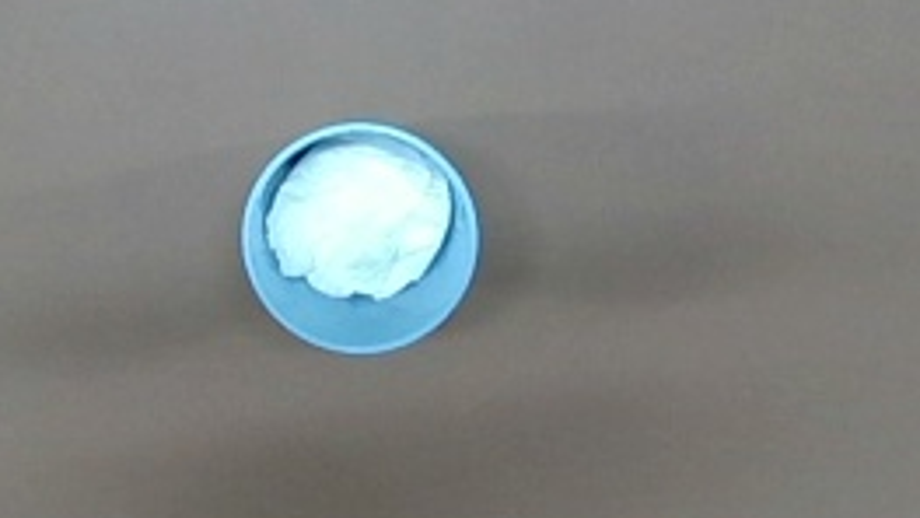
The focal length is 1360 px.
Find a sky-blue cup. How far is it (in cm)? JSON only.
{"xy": [351, 327], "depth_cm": 52.3}
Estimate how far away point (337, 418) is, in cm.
56.7
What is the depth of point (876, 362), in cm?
56.3
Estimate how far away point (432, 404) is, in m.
0.566
